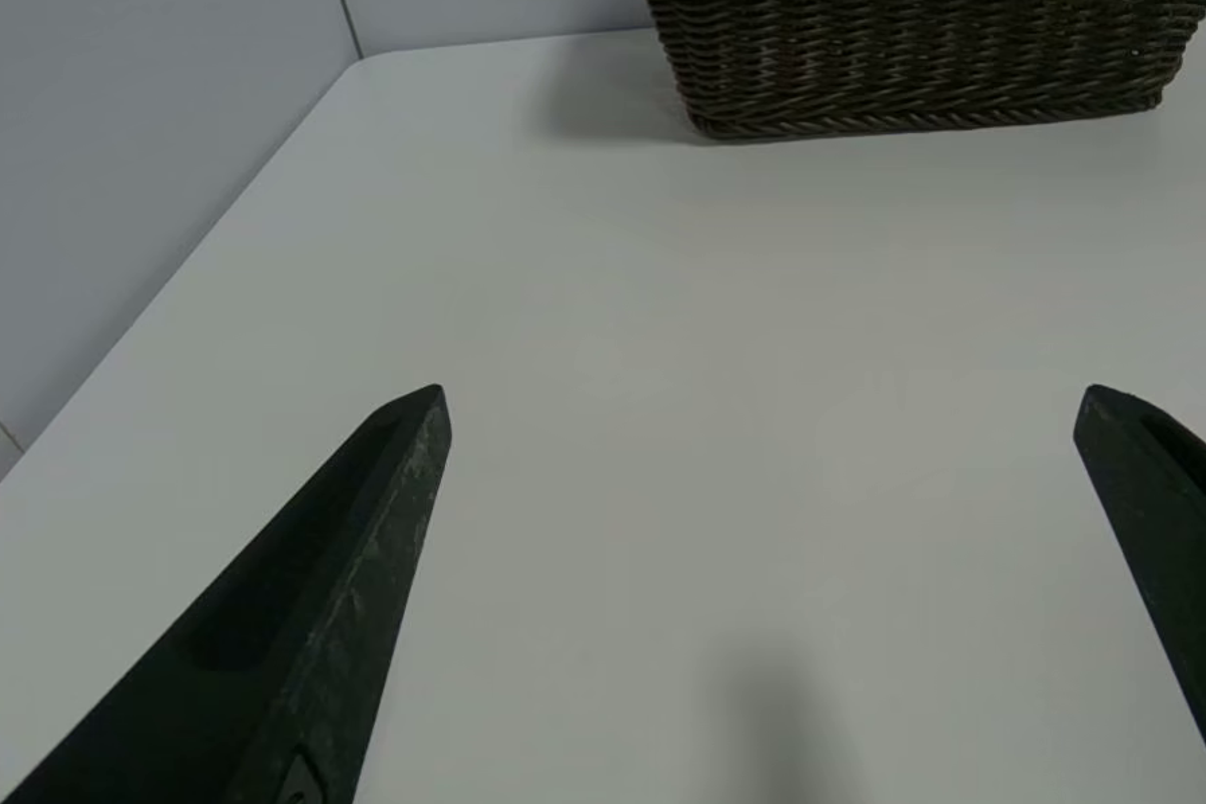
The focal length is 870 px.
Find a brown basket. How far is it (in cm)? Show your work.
Position in the image: (832, 35)
Endpoints: (660, 38), (1187, 38)
Apparent size = 1187 - 660 = 527 px
Real size ~ 24.5 cm
Distance from the camera = focal length * real size / apparent size = 870 * 24.5 / 527 = 40.4 cm
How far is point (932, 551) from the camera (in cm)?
25.5
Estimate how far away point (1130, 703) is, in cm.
21.7
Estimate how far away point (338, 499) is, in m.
0.09
